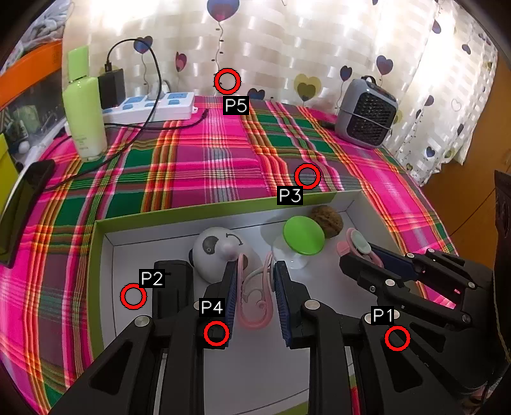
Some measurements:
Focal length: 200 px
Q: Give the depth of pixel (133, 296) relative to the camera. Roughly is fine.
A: 11 cm
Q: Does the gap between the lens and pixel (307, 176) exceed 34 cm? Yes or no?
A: no
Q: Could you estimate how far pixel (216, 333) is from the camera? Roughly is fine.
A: 7 cm
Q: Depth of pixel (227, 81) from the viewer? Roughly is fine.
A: 35 cm
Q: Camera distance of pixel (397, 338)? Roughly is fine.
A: 5 cm
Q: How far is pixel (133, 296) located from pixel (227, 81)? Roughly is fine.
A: 43 cm
